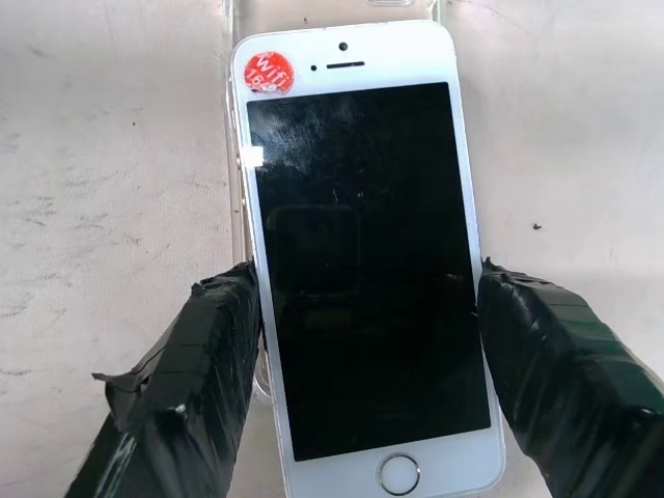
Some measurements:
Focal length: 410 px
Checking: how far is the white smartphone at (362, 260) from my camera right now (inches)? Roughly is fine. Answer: I'd estimate 4 inches.
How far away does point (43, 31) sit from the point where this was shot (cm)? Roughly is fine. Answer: Point (43, 31) sits about 10 centimetres away.
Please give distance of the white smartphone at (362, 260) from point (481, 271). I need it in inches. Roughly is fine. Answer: Around 1 inch, point to point.
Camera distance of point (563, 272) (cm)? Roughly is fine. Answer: I'd estimate 12 centimetres.
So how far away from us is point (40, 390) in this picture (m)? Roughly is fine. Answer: 0.10 metres or so.
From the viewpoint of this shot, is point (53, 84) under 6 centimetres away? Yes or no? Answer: no
